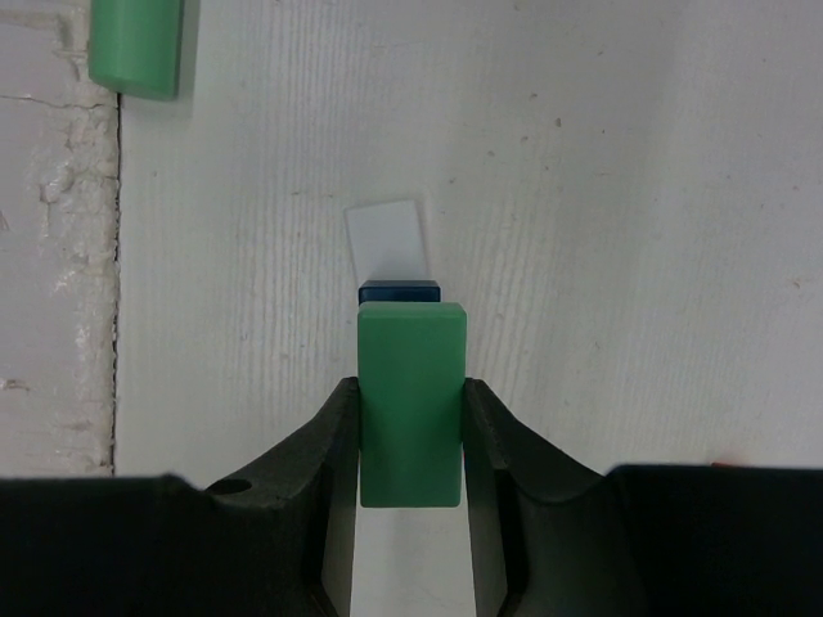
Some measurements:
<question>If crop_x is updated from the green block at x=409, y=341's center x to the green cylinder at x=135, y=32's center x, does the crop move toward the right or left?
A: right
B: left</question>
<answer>B</answer>
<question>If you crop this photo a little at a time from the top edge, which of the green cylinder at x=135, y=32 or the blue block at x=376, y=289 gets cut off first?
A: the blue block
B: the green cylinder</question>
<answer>B</answer>
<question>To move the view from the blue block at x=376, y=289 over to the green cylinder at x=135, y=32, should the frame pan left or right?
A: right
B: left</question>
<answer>B</answer>
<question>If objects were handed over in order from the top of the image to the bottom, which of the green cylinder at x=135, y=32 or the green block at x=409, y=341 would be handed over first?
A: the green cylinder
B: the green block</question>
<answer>A</answer>
